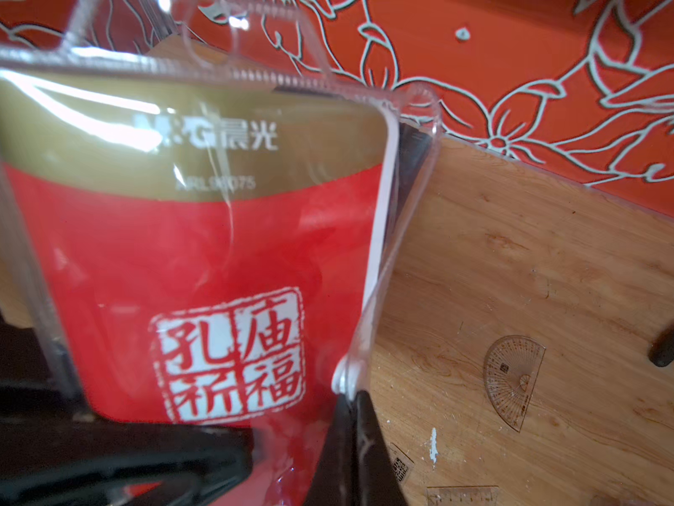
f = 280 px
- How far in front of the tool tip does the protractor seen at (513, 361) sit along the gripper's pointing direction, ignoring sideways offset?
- 18.1 cm.
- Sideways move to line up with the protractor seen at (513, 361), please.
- Right 18.5 cm.
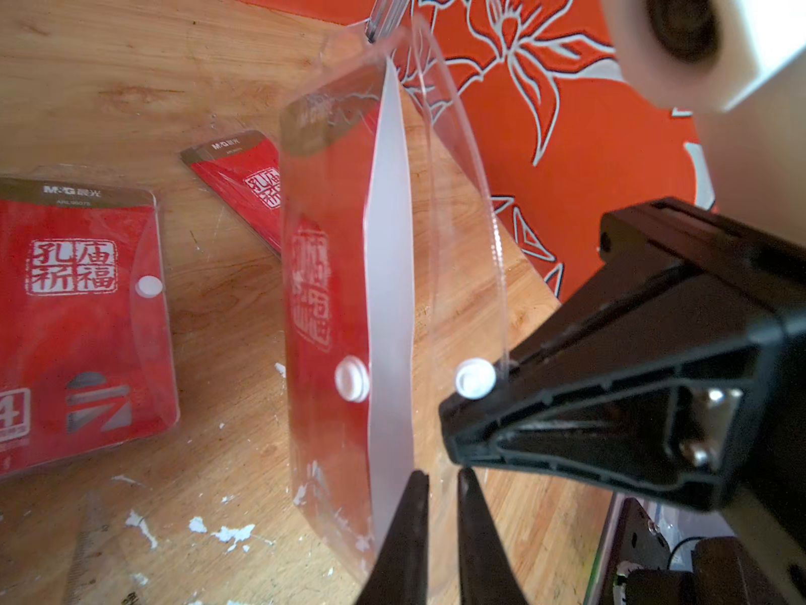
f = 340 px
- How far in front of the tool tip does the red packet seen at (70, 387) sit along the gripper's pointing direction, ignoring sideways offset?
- 7.4 cm.
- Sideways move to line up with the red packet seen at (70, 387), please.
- Left 19.3 cm.
